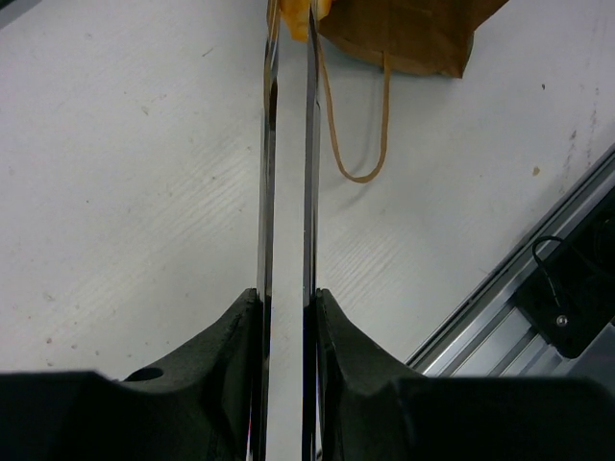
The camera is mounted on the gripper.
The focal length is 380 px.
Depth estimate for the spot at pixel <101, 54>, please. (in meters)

0.263 m or so.

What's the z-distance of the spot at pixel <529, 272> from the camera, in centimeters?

30.3 cm or so.

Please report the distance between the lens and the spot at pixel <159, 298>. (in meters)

That's 0.260 m.

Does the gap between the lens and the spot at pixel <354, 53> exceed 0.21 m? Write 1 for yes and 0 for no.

1

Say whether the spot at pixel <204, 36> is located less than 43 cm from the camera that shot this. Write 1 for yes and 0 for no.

1

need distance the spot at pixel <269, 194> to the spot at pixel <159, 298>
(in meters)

That's roughly 0.106 m.

